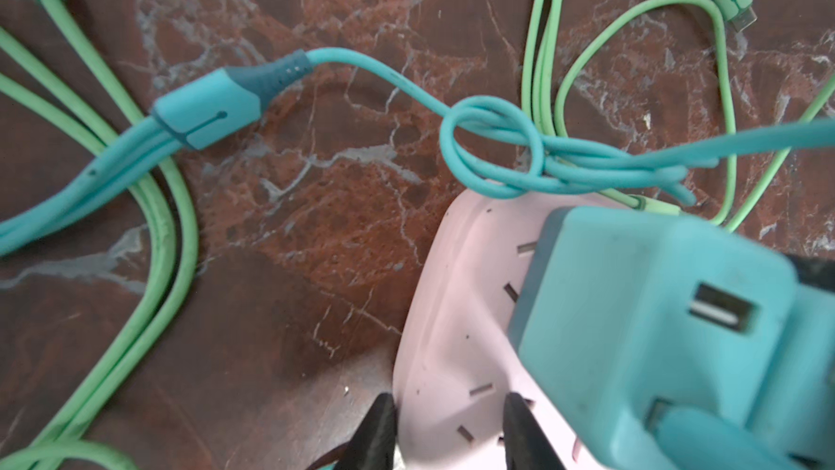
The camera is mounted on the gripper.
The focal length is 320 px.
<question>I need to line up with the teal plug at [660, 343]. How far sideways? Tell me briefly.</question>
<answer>0.033 metres right or so.</answer>
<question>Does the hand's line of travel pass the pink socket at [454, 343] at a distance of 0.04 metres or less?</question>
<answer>yes</answer>
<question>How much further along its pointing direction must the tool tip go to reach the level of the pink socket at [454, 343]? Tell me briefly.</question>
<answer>About 0.007 metres along the axis.</answer>
